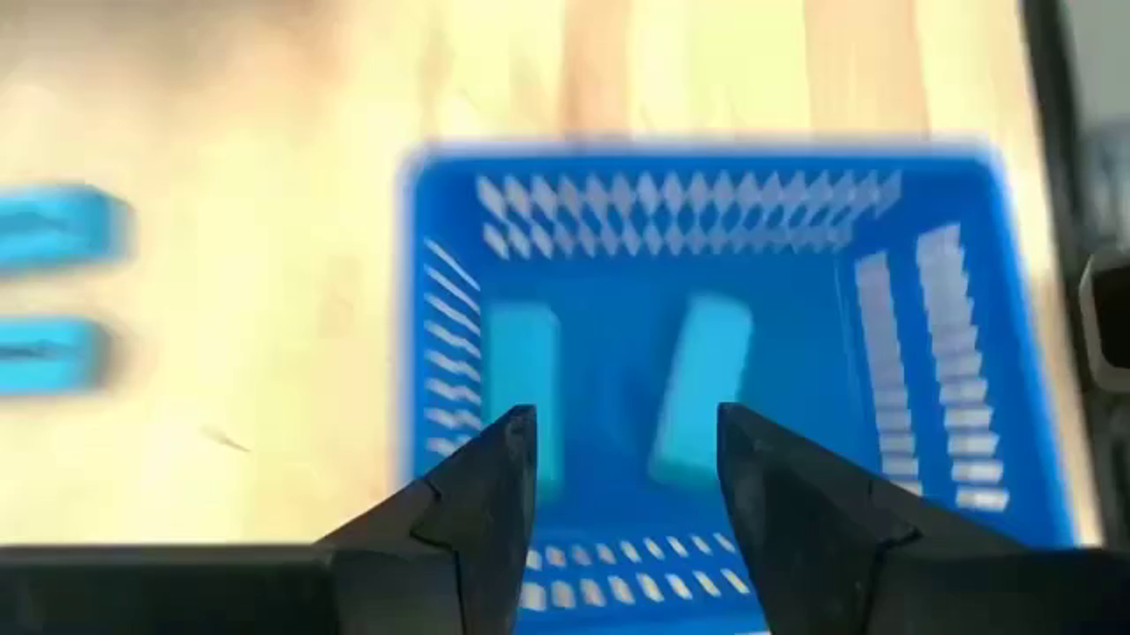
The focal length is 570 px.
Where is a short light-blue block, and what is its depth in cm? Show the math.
Position in the image: (48, 344)
Opposite edges: (51, 318), (51, 394)
Size in the image = 394 - 318 = 76 px
True size ≈ 2.3 cm
Distance = focal length × true size / size in the image = 570 × 2.3 / 76 = 17.2 cm
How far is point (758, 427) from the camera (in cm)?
9.2
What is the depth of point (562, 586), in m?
0.144
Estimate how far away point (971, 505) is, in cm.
14.9
